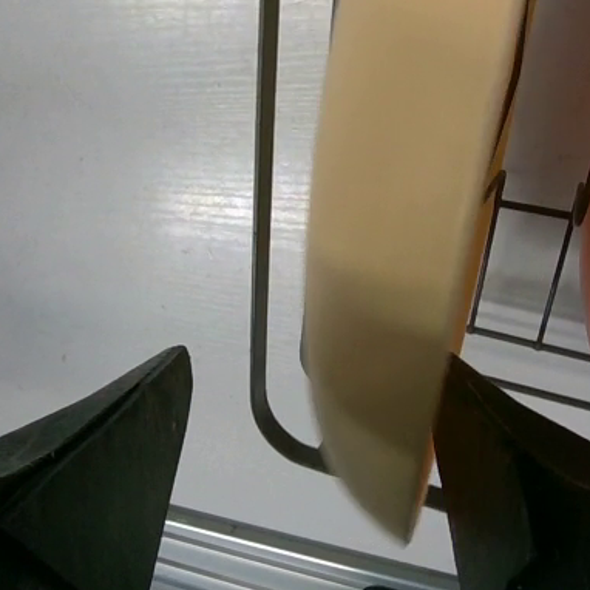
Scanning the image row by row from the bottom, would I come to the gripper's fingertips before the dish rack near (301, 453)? No.
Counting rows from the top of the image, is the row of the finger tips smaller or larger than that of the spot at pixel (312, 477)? Smaller.
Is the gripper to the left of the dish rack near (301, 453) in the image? No.
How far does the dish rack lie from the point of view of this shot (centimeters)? 37.0 cm.
